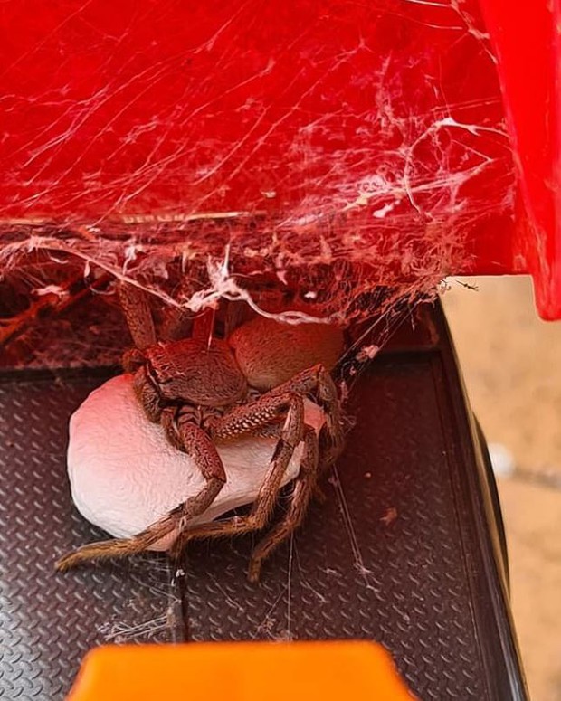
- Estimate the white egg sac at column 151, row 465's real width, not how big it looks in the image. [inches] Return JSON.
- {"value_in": 1.6}
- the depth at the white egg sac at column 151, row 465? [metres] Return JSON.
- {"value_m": 0.258}
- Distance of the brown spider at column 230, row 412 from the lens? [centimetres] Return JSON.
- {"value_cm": 26.3}
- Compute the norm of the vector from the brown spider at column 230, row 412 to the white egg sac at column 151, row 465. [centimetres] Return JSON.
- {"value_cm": 1.7}
